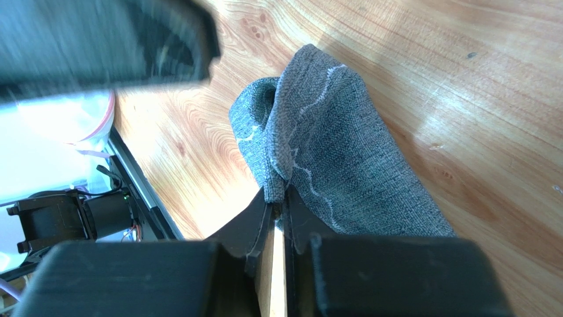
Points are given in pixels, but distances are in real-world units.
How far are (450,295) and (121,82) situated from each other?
2.72 inches

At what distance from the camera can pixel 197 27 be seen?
6.0 cm

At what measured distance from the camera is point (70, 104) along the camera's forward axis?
0.413 metres

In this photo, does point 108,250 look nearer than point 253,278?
Yes

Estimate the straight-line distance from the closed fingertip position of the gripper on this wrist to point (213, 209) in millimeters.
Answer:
154

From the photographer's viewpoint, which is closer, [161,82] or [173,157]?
[161,82]

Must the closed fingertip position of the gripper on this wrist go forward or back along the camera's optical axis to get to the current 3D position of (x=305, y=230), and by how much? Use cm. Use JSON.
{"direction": "back", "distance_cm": 6.5}

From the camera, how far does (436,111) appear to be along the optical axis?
0.123 meters

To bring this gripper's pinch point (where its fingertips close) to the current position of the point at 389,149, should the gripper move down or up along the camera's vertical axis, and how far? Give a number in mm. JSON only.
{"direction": "up", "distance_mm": 21}

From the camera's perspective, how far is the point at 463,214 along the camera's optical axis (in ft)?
0.405

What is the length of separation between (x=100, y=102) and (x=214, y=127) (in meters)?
0.271

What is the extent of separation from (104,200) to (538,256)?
1.583 ft

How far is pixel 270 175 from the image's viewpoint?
119 mm

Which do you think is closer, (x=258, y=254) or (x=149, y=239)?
(x=258, y=254)

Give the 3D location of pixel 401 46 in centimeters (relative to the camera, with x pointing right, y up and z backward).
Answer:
(5.6, 5.0, -12.7)

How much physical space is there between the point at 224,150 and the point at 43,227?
28.2cm

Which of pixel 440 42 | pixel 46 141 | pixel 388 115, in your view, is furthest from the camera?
pixel 46 141

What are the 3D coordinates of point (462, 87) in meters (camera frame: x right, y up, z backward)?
(0.075, 0.028, -0.114)

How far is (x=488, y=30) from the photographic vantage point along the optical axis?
4.11 inches

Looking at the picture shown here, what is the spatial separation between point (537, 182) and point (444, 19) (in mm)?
71

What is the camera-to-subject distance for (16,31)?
54mm

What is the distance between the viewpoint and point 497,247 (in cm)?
11.7

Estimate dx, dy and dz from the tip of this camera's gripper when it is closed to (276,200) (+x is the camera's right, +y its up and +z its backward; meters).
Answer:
(0.000, 0.000, 0.034)

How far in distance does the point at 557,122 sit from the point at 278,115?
0.100 meters

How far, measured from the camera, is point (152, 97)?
0.336 m

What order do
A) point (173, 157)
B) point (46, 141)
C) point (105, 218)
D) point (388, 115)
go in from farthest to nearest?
point (46, 141) > point (105, 218) > point (173, 157) > point (388, 115)

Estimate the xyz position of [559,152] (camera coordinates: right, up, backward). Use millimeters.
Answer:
(98, 2, -98)
